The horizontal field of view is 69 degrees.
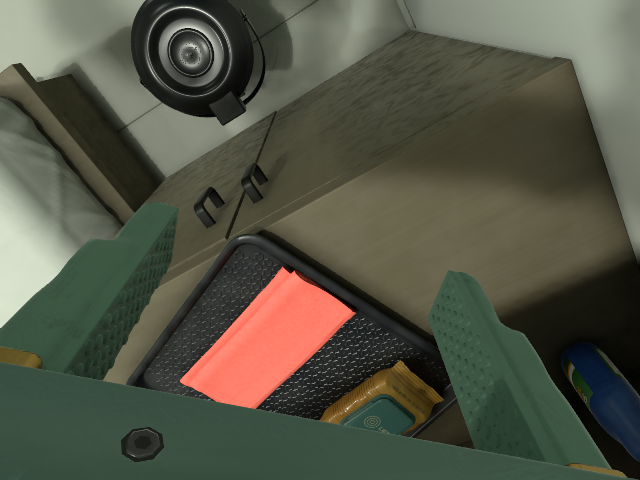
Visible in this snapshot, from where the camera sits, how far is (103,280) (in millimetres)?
100

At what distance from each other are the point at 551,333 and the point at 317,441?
0.59 m

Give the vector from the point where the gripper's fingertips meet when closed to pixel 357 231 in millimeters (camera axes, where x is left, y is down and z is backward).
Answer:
(-44, -17, -354)

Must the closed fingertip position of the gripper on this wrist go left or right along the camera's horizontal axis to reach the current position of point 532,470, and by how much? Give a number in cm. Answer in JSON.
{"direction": "right", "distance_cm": 3.3}

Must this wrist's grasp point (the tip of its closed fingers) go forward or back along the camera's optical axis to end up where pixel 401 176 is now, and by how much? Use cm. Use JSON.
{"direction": "forward", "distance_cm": 32.7}

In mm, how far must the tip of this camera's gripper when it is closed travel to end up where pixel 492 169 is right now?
379

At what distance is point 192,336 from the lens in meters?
0.56

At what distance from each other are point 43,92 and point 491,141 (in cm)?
96.6

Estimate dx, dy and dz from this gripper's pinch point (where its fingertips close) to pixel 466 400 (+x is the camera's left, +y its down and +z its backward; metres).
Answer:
(-0.041, 0.033, 0.032)

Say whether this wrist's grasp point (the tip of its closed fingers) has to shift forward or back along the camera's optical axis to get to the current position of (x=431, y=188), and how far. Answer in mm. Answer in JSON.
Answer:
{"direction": "forward", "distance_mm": 333}

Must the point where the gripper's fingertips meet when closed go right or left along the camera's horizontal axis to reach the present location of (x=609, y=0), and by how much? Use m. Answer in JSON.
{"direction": "right", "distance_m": 0.210}

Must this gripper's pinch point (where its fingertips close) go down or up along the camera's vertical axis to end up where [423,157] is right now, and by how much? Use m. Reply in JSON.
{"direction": "up", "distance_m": 0.091}

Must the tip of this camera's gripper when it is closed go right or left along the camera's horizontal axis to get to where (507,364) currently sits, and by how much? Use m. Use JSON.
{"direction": "right", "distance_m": 0.048}

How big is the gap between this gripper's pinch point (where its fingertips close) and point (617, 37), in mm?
337

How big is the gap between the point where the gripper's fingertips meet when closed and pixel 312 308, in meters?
0.39

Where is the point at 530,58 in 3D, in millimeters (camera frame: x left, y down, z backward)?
(-222, -192, -494)

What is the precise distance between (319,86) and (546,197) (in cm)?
81.6

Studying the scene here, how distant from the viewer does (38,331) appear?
8.3 centimetres

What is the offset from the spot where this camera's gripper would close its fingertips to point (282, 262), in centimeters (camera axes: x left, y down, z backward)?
(3.9, 1.7, -36.6)

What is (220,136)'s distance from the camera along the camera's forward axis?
4.228 ft
